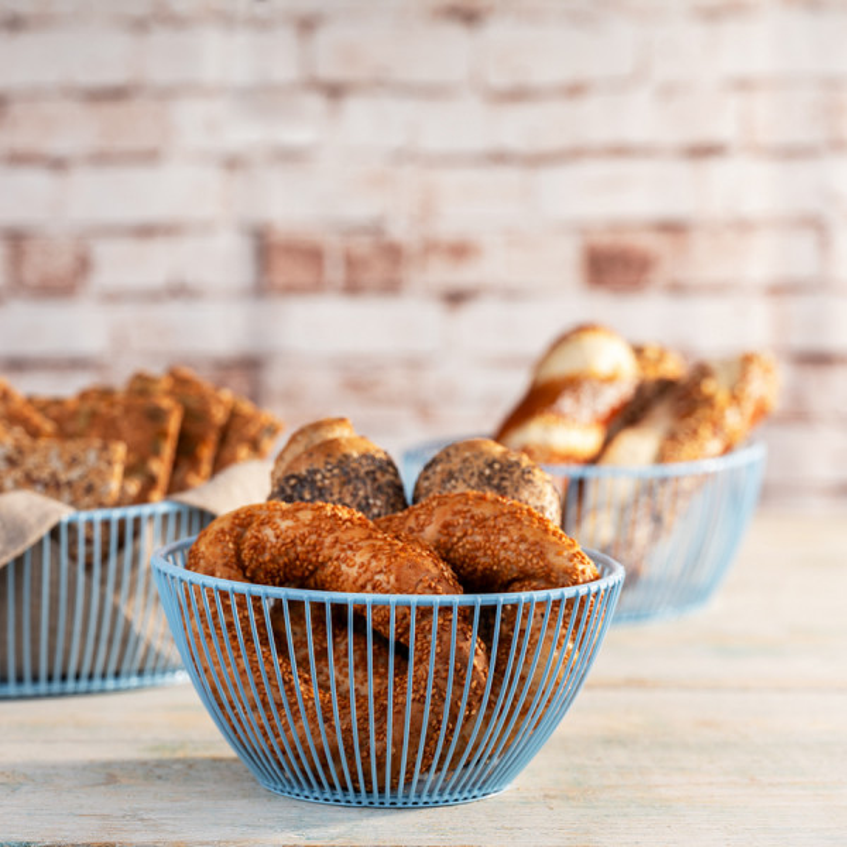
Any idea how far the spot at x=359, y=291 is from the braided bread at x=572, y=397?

It's about 0.429 meters.

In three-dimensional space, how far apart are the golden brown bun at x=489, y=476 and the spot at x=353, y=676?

~0.133 meters

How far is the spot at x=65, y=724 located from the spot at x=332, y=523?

Approximately 0.218 meters.

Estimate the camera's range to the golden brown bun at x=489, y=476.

The depth is 0.950 meters.

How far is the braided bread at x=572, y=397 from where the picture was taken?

Looks like 1.246 meters.

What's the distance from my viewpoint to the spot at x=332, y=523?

It's roughly 0.884 meters from the lens.

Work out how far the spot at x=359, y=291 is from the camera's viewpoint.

Roughly 1.650 meters from the viewpoint.

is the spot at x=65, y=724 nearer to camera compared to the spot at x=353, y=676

No

